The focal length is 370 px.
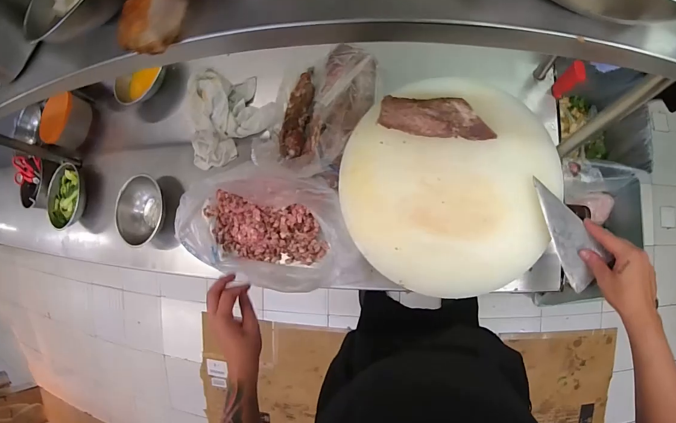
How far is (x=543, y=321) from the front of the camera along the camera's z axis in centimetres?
131.6

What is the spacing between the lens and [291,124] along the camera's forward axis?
0.702 m

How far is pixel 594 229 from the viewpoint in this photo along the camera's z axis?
442mm

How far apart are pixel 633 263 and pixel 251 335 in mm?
576

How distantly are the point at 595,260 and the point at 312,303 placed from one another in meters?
1.203

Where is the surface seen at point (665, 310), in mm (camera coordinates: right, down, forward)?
(1500, 479, 1195)

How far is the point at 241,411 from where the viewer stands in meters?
0.498

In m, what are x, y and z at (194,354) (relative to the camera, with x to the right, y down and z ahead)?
(-0.696, 0.632, 1.546)

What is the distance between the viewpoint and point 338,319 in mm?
1471

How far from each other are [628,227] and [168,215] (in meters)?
1.177

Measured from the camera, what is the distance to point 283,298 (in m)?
1.570

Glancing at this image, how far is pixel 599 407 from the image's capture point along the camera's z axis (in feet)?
3.751

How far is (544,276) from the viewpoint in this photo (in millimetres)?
727

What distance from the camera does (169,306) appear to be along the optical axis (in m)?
1.566

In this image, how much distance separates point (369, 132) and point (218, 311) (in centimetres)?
37.9

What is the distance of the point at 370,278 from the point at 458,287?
0.171 m

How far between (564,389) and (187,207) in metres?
1.525

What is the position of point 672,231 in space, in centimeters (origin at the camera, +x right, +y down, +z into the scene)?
(151.4, 9.0, 120.0)
